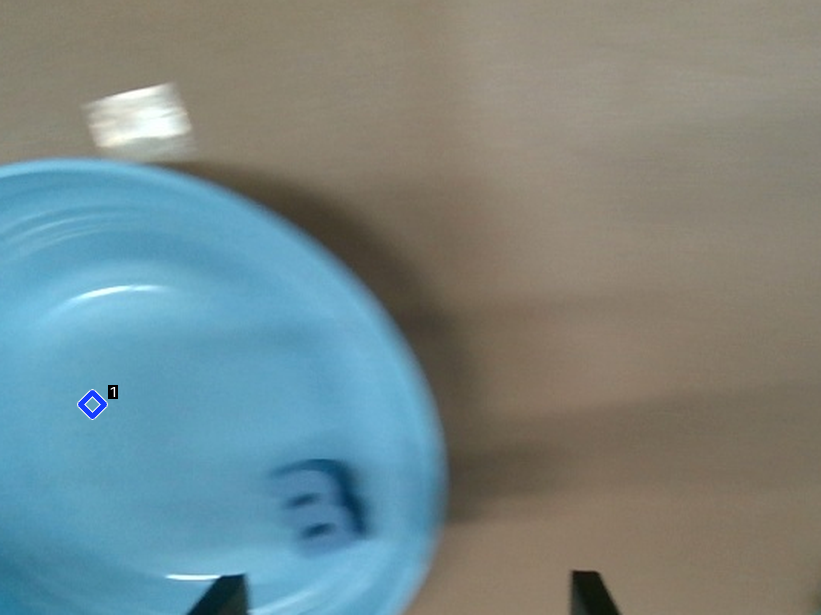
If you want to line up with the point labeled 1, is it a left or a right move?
left
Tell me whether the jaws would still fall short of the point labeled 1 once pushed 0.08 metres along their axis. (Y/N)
N.
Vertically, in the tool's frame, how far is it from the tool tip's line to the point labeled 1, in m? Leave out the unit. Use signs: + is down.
-0.044
